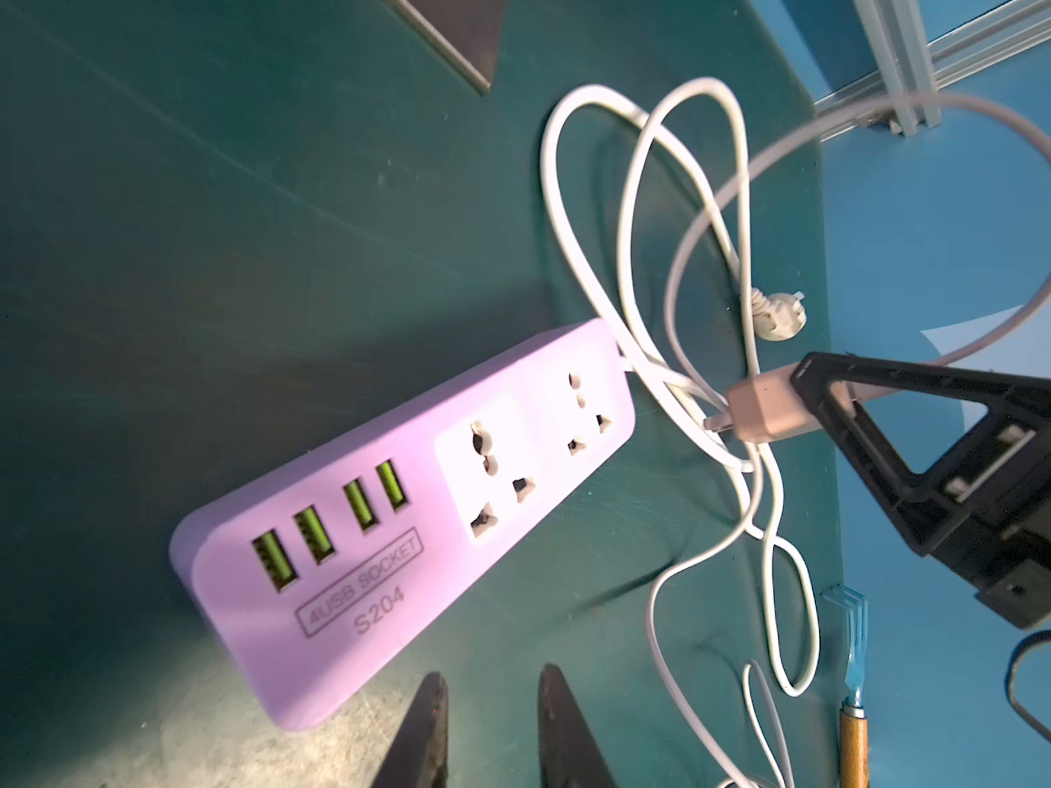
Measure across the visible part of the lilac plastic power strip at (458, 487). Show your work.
True size ~ 14.8 cm
Edge pixels: (221, 640), (626, 380)
Size in the image = sqrt((626 - 221)**2 + (640 - 380)**2) = 481 px
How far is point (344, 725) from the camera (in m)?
0.133
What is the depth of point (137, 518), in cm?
10.4
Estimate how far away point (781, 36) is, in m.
0.407
